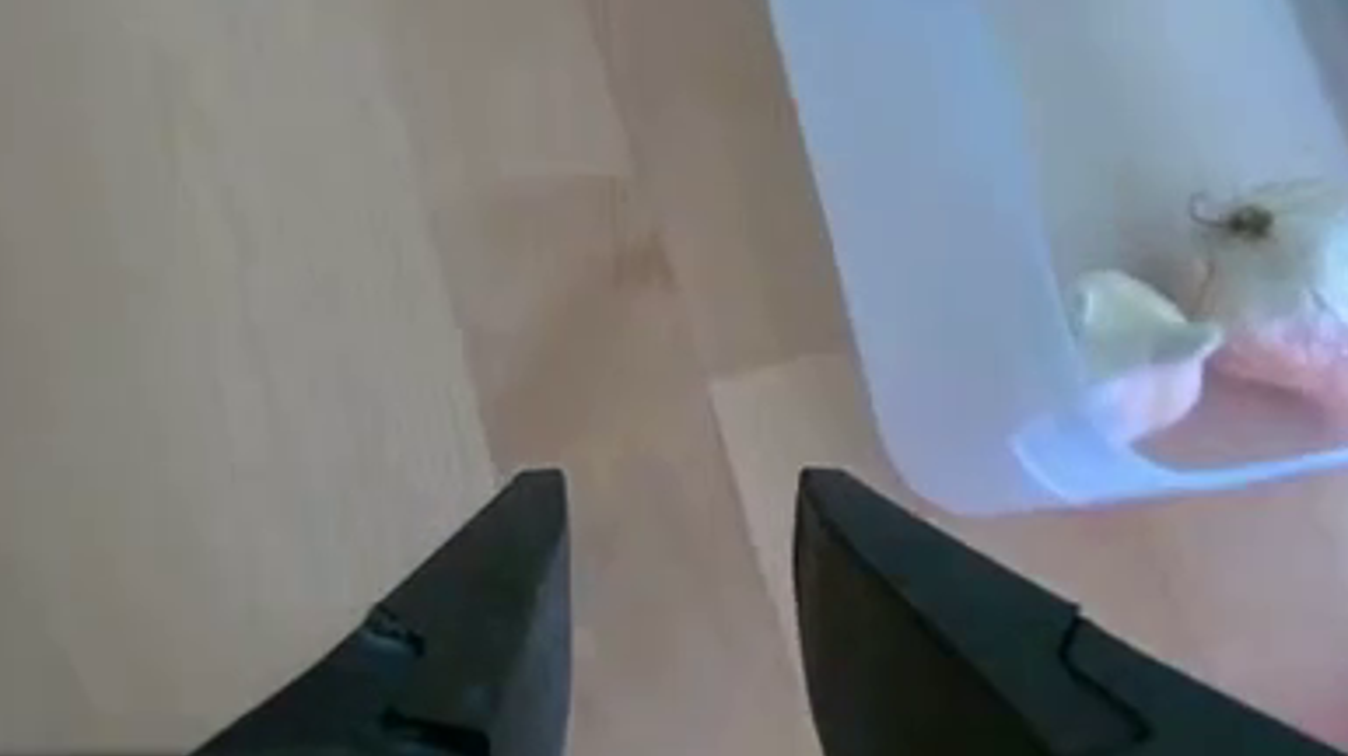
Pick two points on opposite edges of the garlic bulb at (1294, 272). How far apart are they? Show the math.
Real size ≈ 4.5 cm
Endpoints: (1261, 381), (1322, 181)
Apparent size = sqrt((1322 - 1261)^2 + (381 - 181)^2) = 209 px
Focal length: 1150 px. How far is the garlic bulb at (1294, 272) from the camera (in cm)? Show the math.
Distance = focal length * real size / apparent size = 1150 * 4.5 / 209 = 24.8 cm
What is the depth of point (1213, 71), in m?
0.300
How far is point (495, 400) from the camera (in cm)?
21.9
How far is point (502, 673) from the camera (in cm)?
6.7
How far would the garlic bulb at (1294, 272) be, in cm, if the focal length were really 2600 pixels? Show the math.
Distance = focal length * real size / apparent size = 2600 * 4.5 / 209 = 56.0 cm
